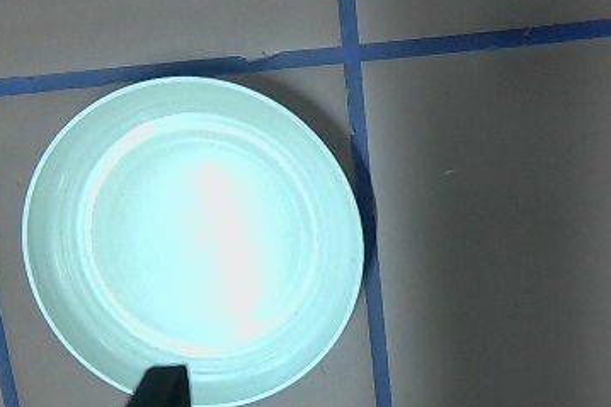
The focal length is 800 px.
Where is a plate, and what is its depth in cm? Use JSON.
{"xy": [193, 223], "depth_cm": 46.9}
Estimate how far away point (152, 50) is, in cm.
45.2
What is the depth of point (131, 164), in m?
0.459
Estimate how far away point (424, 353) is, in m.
0.489
